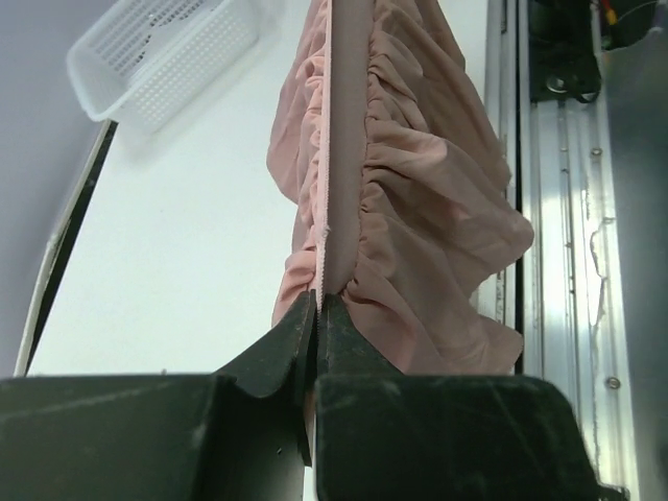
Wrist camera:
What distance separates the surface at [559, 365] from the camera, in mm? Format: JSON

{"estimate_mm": 385}

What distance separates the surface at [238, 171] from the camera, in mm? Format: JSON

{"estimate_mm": 640}

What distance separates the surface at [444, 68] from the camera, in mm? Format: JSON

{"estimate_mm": 247}

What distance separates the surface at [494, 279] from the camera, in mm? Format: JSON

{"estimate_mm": 438}

